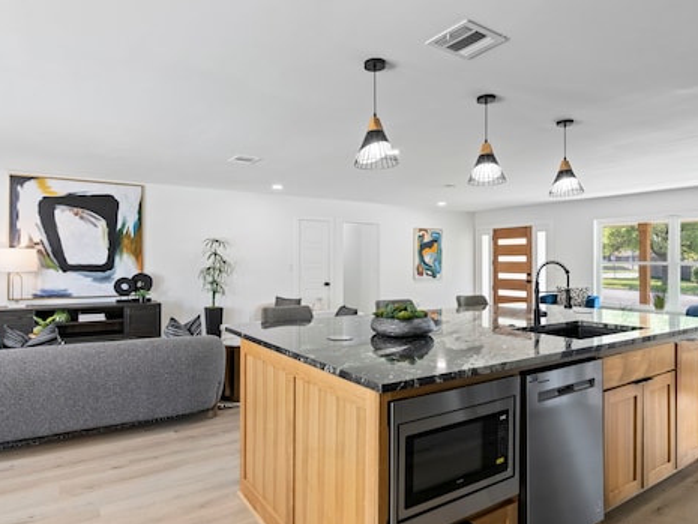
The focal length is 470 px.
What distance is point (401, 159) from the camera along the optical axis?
4925 millimetres

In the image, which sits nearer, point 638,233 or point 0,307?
point 0,307

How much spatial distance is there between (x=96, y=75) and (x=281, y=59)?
3.69ft

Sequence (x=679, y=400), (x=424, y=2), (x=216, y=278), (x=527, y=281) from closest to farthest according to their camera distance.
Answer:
(x=424, y=2)
(x=679, y=400)
(x=216, y=278)
(x=527, y=281)

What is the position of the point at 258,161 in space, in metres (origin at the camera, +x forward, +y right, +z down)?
(4.96, -0.97, -1.07)

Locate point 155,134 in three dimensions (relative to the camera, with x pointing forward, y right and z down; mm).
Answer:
(3922, -1659, -1090)

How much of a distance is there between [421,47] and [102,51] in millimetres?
1637

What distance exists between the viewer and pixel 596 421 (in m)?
2.20

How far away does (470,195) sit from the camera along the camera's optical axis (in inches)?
298

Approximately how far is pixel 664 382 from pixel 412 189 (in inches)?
184

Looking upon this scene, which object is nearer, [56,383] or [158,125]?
[56,383]

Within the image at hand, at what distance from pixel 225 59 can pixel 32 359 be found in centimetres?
227

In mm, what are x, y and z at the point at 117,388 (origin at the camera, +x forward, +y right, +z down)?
(3235, -1637, 890)

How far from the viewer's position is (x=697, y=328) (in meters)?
2.88

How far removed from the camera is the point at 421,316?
2.35 meters

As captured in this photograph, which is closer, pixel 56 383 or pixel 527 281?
pixel 56 383

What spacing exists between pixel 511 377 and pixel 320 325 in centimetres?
119

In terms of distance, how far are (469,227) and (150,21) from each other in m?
8.64

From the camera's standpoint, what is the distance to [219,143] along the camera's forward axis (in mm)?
4225

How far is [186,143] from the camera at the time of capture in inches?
166

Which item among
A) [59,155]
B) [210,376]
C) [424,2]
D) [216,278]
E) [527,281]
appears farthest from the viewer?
[527,281]

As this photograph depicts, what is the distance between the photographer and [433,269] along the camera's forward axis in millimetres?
9439

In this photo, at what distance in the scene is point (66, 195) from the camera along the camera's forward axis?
5.74m
